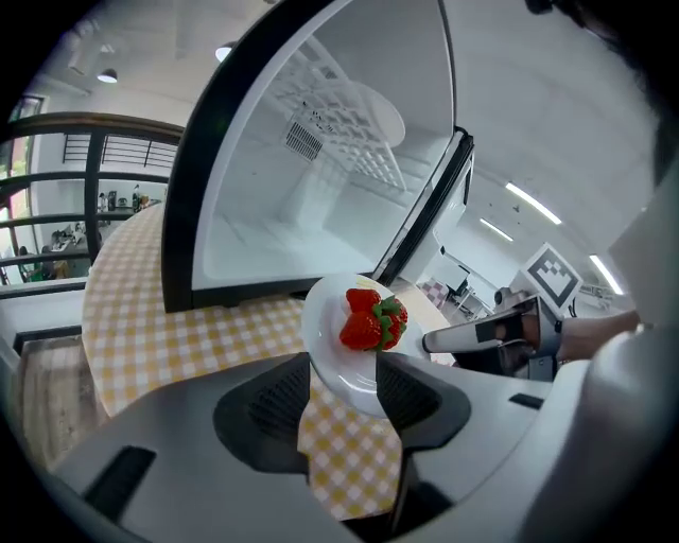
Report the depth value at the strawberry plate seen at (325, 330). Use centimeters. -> 11.2cm.
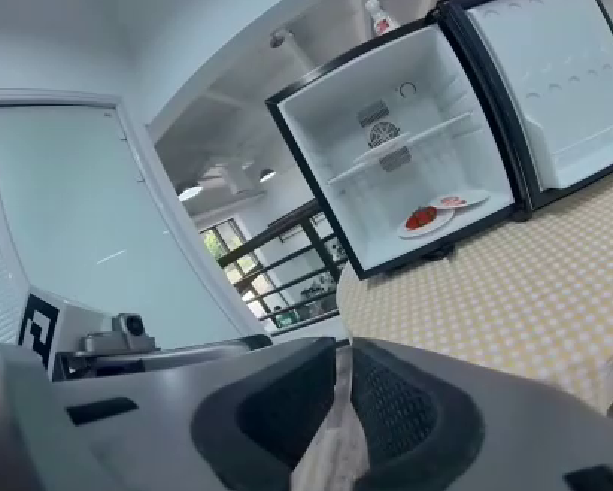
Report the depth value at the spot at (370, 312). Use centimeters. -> 46.3cm.
